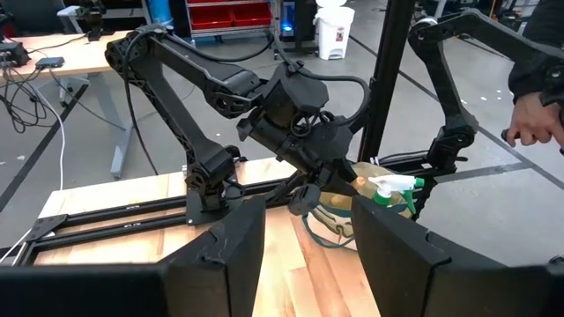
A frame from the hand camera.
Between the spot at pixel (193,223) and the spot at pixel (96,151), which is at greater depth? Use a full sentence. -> Of the spot at pixel (193,223) and the spot at pixel (96,151), the more remote from the camera is the spot at pixel (96,151).
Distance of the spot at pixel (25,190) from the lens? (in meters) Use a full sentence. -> The camera is separated from the spot at pixel (25,190) by 1.92 m.
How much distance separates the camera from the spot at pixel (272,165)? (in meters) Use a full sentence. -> The estimated depth of the spot at pixel (272,165) from the camera is 0.80 m.
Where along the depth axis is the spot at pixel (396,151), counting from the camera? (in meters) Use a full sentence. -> The spot at pixel (396,151) lies at roughly 2.27 m from the camera.
